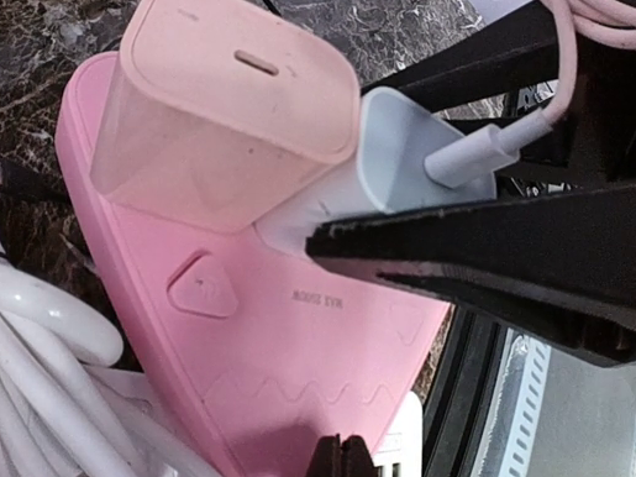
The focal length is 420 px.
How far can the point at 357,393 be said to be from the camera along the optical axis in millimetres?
109

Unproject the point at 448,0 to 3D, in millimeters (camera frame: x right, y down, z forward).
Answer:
(138, -254, 389)

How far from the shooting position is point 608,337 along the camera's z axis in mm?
72

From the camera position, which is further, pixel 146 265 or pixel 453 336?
pixel 453 336

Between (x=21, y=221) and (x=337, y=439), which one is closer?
(x=337, y=439)

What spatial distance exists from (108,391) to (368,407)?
6.8 cm

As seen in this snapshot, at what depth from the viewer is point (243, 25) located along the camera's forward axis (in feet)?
0.208

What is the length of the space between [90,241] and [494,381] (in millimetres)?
247

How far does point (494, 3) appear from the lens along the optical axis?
48.6cm

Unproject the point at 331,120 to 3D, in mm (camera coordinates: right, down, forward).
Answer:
(2, -20, 70)

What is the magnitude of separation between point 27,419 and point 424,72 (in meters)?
0.108

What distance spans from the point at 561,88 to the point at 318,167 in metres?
0.045

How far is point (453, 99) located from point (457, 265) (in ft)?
0.128

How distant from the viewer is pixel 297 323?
104 millimetres

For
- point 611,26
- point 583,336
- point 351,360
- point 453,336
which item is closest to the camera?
point 611,26

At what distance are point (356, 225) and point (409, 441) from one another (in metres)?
0.117

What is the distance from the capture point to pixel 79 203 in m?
0.088

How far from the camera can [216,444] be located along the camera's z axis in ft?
0.273

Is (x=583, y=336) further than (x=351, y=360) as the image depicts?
No

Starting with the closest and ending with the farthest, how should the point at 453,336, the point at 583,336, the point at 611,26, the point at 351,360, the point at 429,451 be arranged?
the point at 611,26, the point at 583,336, the point at 351,360, the point at 429,451, the point at 453,336

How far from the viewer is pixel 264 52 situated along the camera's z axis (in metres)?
0.065

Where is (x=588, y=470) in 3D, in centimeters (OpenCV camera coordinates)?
(26.3, 23.1, 31.5)

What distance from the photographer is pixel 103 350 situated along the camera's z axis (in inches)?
2.97
